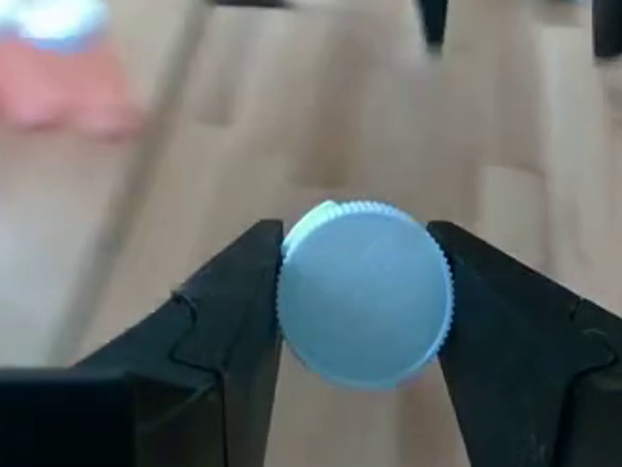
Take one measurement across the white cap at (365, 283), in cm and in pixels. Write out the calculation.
True size ≈ 2.6 cm
Edges: (365, 202), (365, 388)
Size in the image = 388 - 202 = 186 px
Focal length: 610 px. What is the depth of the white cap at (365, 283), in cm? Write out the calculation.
Distance = focal length × true size / size in the image = 610 × 2.6 / 186 = 8.5 cm
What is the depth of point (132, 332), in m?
0.065
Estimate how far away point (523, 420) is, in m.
0.070
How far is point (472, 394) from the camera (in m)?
0.085
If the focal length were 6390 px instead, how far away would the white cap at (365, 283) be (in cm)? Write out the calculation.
Distance = focal length × true size / size in the image = 6390 × 2.6 / 186 = 89.3 cm
